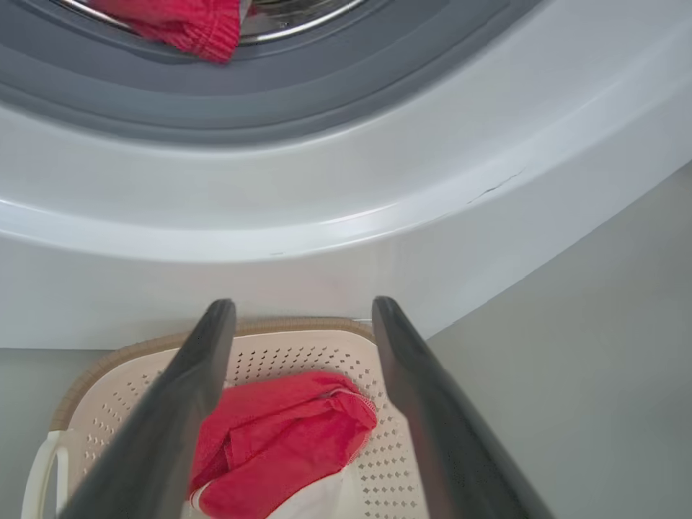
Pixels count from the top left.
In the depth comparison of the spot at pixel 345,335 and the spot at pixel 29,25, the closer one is the spot at pixel 29,25.
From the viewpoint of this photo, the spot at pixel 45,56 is 5.9 inches away.
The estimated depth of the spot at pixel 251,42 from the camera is 7.0 inches.
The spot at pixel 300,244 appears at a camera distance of 9.5 inches.
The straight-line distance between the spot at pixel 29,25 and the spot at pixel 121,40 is 1.6 inches.
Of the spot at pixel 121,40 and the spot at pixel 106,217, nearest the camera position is the spot at pixel 121,40.
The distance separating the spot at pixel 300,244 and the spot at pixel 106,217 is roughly 4.9 inches.
